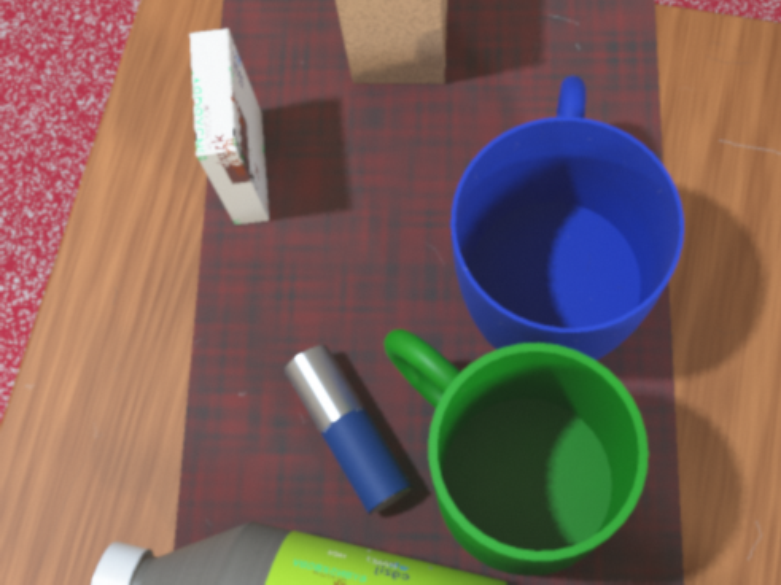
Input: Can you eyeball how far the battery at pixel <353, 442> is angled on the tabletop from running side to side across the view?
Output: 59 deg
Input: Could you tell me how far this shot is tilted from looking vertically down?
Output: 18 deg
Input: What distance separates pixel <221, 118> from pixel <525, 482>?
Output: 19 centimeters
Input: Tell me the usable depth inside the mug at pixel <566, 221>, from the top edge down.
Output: 7 centimeters
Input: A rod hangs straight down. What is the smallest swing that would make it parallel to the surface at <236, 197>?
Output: 0 deg
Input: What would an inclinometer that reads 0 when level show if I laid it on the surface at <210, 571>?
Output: 40 deg
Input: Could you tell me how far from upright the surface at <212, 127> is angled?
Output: 90 deg
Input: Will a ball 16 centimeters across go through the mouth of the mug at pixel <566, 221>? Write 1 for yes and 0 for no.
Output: 0
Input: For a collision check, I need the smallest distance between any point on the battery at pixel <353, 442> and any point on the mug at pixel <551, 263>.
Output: 6 centimeters
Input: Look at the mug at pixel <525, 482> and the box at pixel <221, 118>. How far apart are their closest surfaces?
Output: 9 centimeters
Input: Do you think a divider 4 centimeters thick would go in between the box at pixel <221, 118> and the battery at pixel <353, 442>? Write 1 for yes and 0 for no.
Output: 1
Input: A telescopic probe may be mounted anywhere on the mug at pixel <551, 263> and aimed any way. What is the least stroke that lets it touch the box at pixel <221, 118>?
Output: 9 centimeters
